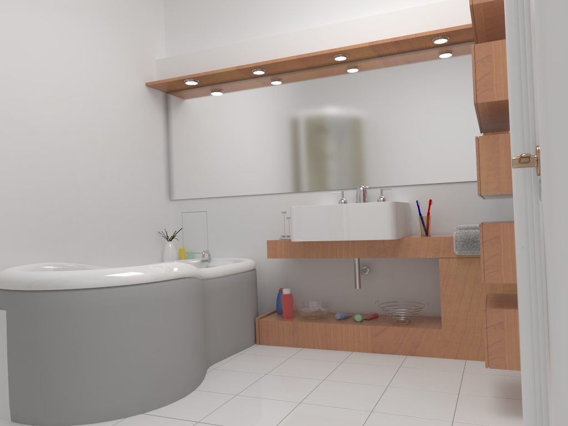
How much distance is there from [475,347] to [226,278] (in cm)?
152

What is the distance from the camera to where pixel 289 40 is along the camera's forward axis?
348cm

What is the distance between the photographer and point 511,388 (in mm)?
2344

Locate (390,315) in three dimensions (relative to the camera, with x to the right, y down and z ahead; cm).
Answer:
(66, 64, 308)

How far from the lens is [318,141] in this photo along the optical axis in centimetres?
354

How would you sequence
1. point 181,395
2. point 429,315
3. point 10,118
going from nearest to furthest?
point 181,395 < point 10,118 < point 429,315

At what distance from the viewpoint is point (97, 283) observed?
2130 mm

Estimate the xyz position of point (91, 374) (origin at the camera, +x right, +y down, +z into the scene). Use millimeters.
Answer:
(-826, 693, 2114)

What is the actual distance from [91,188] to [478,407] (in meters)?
2.61

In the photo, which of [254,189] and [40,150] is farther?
[254,189]

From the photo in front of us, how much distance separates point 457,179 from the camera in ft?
10.4

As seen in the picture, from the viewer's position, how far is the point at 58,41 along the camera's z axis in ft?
10.1

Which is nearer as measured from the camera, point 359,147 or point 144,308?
point 144,308

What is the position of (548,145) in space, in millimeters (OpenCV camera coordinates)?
(218, -56, 406)

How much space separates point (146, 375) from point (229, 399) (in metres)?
0.41

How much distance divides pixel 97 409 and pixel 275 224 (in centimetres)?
189

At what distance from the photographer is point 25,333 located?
213 centimetres

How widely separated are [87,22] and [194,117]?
1022 mm

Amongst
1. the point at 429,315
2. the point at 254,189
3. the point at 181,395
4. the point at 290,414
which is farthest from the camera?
the point at 254,189

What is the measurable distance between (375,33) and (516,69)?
7.28ft

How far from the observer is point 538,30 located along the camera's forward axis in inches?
16.2

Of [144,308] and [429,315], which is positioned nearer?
[144,308]

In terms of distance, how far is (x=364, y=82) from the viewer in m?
3.40
